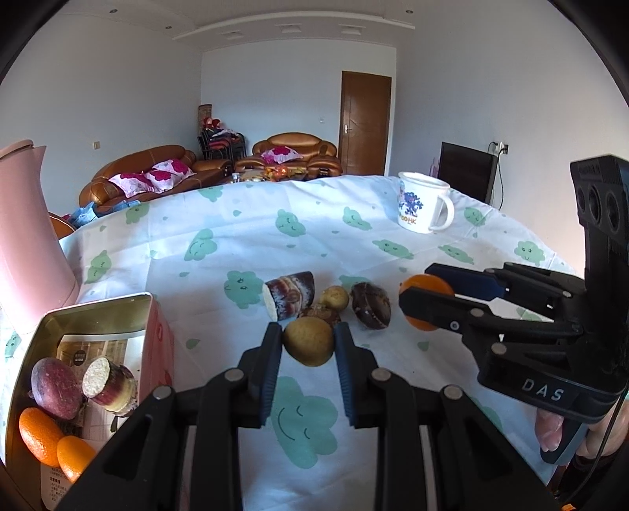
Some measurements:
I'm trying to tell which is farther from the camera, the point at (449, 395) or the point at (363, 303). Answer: The point at (363, 303)
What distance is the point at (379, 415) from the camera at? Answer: Around 6.5 cm
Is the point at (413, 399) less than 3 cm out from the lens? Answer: No
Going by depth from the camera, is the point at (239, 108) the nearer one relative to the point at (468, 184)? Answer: No
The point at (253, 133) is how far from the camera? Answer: Around 374.1 cm
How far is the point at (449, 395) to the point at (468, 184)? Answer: Around 177.5 cm
